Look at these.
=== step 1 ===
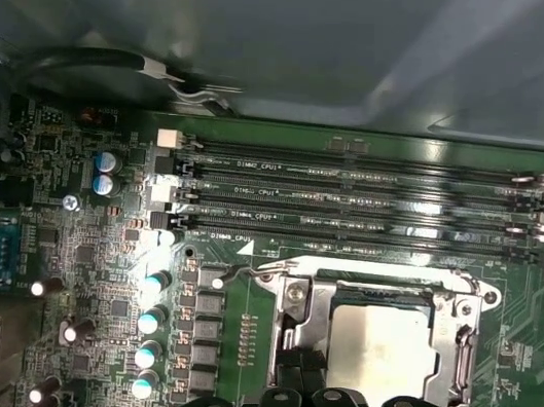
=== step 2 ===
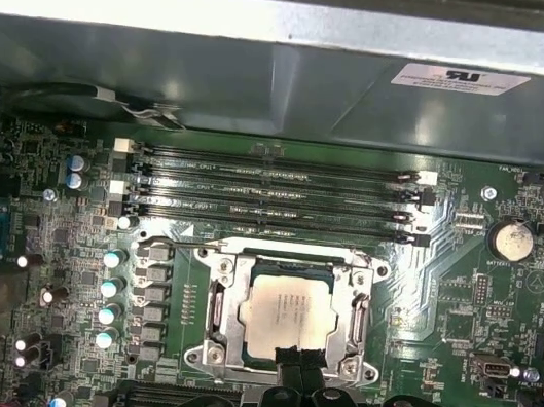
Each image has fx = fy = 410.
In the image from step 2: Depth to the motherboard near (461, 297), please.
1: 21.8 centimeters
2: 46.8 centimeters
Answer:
1: 21.8 centimeters
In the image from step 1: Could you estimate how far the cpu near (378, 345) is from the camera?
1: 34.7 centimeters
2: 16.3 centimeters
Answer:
2: 16.3 centimeters
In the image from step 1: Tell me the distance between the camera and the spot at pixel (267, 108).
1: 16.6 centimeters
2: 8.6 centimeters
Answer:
1: 16.6 centimeters
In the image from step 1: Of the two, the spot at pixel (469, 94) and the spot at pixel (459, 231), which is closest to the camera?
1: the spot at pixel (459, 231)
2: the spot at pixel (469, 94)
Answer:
2: the spot at pixel (469, 94)
